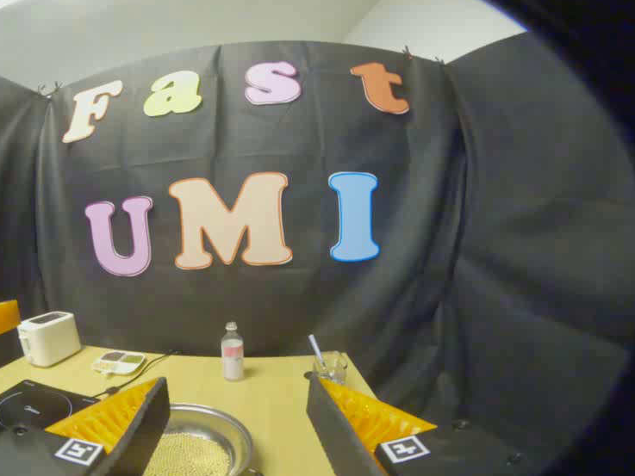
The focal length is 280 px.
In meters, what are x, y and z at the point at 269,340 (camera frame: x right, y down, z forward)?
(-0.148, 0.385, 0.850)

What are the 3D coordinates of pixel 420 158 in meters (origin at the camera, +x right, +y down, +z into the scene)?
(0.396, -0.330, 0.939)

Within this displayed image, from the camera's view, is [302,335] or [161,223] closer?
[161,223]

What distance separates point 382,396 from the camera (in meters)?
0.94

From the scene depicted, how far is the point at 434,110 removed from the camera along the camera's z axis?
94.0 cm

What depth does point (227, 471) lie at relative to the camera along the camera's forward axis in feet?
0.94

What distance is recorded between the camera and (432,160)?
3.067ft

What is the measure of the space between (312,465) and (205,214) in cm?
80.7

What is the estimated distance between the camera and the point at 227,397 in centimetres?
55.1

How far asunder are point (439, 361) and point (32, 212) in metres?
1.70

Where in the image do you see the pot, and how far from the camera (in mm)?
(195,460), 298 mm

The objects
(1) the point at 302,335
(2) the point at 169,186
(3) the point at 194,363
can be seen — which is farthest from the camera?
(1) the point at 302,335

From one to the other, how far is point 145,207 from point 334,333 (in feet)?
2.61

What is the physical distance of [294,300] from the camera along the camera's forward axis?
34.07 inches

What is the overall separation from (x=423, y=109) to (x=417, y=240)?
1.924 feet

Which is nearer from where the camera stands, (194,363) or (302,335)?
(194,363)

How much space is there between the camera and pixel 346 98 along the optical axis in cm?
90.8

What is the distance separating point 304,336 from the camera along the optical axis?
875 mm
